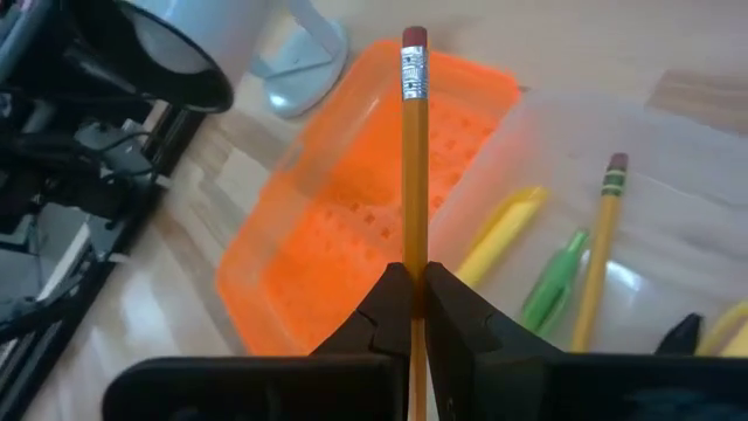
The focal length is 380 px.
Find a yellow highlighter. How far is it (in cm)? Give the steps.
Pixel: (512, 215)
Edge pixels: (487, 221), (511, 241)
Size in pixels = √((511 - 487)² + (241 - 221)²) = 31 px
Physical size ≈ 1.6 cm
Depth = focal length · physical size / size in pixels = 380 · 1.6 / 31 = 19.6 cm
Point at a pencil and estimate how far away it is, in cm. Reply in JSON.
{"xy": [614, 181], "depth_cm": 17.2}
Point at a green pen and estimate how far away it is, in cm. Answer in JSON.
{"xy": [544, 305], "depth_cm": 16.8}
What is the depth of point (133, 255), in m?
0.447
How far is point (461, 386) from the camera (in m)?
0.065
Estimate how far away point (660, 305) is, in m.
0.152
